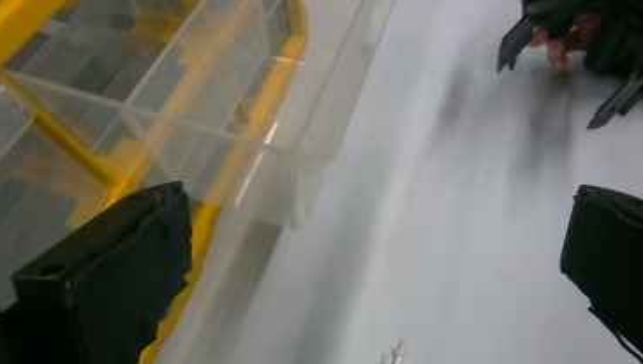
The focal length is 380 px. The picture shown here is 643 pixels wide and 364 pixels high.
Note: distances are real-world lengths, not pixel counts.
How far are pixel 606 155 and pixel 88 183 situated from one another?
0.404 metres

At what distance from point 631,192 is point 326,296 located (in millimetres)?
278

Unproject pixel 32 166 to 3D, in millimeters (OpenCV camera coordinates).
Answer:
(-122, -7, 166)

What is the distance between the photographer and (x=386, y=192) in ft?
1.094

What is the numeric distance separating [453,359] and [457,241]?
9.0cm

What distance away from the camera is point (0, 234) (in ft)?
0.528

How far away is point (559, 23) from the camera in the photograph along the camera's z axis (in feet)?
0.992

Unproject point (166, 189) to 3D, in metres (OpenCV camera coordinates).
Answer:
(-0.034, 0.002, 0.085)

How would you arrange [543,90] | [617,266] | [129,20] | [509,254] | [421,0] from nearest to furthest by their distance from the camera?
[617,266] < [129,20] < [509,254] < [543,90] < [421,0]

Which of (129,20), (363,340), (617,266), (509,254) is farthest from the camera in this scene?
(509,254)

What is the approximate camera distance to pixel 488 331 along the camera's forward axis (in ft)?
0.894

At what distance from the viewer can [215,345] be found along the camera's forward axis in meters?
0.282

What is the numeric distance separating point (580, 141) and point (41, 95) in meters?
0.400

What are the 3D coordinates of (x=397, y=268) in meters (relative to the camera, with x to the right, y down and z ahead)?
(0.060, 0.068, 0.300)

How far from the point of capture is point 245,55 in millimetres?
228

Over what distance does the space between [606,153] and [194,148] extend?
36.4 centimetres

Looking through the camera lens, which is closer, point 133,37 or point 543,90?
point 133,37

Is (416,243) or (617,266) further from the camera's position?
(416,243)

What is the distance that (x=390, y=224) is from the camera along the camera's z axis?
319 millimetres

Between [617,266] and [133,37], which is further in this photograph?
[133,37]

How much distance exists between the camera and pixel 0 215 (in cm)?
15.9

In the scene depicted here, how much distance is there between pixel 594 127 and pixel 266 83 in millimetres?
276

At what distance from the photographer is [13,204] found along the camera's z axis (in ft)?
0.534
